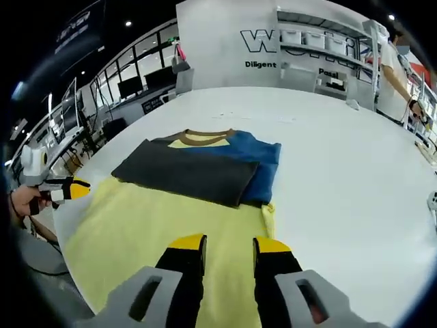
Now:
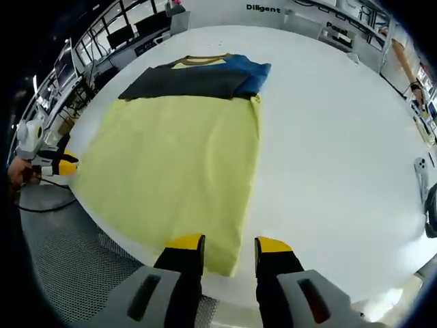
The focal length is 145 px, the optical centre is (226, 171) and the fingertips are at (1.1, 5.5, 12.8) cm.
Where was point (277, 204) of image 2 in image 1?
out of view
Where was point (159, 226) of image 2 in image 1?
out of view
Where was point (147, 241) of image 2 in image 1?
out of view
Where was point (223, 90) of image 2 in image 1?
[228, 194]
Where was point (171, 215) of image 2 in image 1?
out of view
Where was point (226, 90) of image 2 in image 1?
[231, 194]
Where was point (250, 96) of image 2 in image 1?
[261, 204]
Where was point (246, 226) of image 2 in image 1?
out of view
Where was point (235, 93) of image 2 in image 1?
[243, 199]
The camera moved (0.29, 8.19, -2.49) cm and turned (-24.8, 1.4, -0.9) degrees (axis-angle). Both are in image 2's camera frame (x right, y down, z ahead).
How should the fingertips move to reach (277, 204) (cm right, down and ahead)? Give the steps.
Same point in image 1: out of view, so can't triangulate
Depth by eye: about 14.5 cm
Right of the camera: about 5.4 cm
Down from the camera: about 3.6 cm
From the fingertips = (right, down, depth) - fingertips = (5.4, 3.6, 14.5) - (1.1, 5.5, 12.8) = (4.3, -1.9, 1.7) cm
Would the fingertips close on that exact spot? no
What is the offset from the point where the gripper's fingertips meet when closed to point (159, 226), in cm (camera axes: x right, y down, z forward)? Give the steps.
Same point in image 1: out of view, so can't triangulate
Depth by eye: about 14.3 cm
Right of the camera: about -7.7 cm
Down from the camera: about 6.3 cm
From the fingertips = (right, down, depth) - fingertips = (-7.7, 6.3, 14.3) - (1.1, 5.5, 12.8) = (-8.8, 0.8, 1.5) cm
Would the fingertips close on that exact spot? no
